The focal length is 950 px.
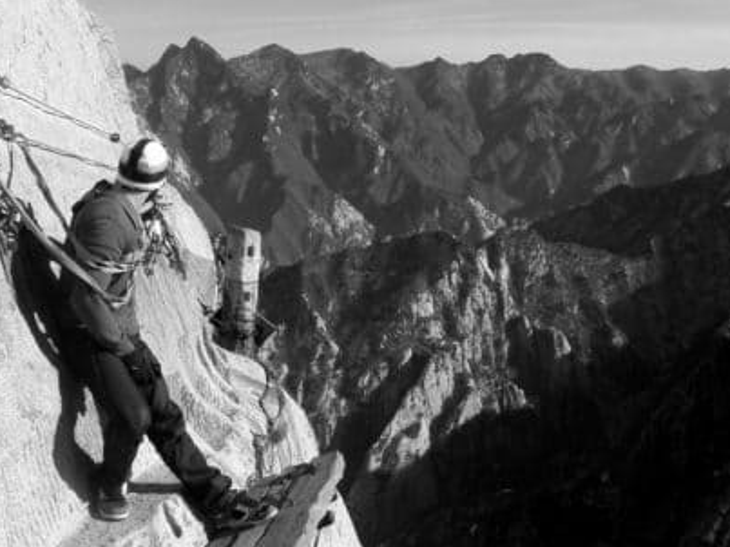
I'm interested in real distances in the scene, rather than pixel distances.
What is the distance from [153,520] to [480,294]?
68.1 metres

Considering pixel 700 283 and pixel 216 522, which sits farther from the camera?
pixel 700 283

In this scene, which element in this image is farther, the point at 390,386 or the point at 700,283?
the point at 700,283

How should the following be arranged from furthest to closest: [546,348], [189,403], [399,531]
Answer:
[546,348], [399,531], [189,403]

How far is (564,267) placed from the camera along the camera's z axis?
78429 millimetres

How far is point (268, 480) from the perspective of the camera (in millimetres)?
6876

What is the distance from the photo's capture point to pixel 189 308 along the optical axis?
380 inches

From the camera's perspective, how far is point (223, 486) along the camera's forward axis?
614 centimetres

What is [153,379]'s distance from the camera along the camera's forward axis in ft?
18.3

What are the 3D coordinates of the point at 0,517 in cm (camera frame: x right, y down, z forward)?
(-190, 128, 499)

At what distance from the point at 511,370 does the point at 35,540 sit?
67.1 metres

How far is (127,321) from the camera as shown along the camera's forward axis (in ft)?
18.3

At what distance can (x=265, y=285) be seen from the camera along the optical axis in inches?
3145

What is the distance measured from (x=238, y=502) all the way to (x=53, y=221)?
2.20 meters

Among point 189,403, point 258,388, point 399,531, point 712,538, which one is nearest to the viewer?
point 189,403

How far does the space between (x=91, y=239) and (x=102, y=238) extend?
0.21ft

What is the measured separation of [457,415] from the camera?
60.3 m

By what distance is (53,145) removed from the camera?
6.77 m

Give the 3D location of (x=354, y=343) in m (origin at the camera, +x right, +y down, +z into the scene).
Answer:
(-0.78, 5.10, 69.32)

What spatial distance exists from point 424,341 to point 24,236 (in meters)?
62.7

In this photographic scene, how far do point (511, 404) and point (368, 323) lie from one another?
14.7m

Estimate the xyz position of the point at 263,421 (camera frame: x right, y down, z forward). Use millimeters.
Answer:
(-988, 1440, 9264)

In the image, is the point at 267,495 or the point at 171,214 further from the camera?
the point at 171,214
